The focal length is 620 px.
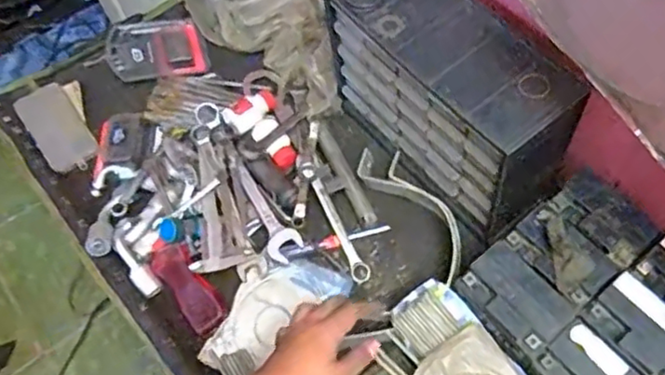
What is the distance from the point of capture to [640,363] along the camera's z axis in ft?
1.923

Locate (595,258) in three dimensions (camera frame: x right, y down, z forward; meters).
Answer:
(0.274, 0.074, 0.626)

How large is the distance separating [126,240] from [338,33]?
367mm

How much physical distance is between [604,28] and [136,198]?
592 mm

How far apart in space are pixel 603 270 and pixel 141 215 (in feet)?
1.819

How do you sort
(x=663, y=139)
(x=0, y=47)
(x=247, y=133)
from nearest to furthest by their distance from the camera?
(x=663, y=139)
(x=247, y=133)
(x=0, y=47)

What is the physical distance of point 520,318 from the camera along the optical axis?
618 millimetres

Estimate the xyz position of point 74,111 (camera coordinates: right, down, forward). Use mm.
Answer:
(-350, -103, 884)

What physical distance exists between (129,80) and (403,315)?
21.95 inches

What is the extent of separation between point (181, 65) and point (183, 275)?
1.096 feet

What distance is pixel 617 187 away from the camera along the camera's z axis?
0.678 meters

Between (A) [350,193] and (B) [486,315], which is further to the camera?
(A) [350,193]

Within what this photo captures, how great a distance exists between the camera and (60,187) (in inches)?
33.98

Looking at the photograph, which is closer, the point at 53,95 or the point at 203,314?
the point at 203,314

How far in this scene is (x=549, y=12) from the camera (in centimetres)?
51.0

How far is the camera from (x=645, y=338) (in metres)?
0.593

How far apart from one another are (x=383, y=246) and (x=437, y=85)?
0.231 meters

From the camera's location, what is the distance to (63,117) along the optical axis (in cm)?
88.5

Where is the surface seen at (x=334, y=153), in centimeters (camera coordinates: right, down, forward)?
(0.4, -4.4, 81.2)

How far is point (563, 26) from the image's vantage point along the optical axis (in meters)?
0.500

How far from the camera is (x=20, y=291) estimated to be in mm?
1651

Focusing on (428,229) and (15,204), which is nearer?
(428,229)

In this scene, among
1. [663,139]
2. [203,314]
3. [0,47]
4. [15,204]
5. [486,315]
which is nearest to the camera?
[663,139]
